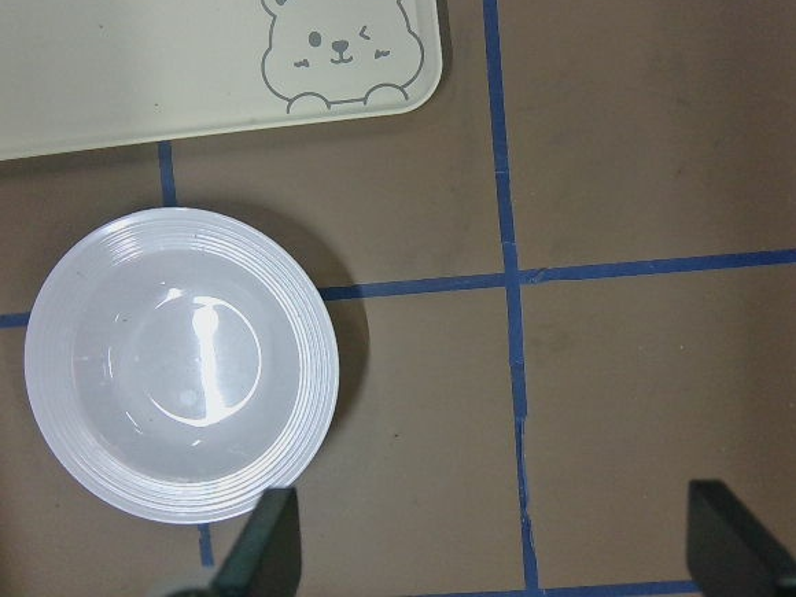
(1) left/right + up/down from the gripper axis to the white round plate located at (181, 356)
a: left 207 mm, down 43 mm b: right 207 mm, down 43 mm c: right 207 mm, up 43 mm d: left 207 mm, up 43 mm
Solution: a
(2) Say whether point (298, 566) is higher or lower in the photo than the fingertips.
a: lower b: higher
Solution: a
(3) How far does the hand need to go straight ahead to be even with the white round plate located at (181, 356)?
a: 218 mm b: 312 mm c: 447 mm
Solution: b
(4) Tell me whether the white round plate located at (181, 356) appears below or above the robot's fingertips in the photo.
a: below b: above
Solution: b
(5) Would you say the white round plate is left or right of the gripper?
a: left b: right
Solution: a
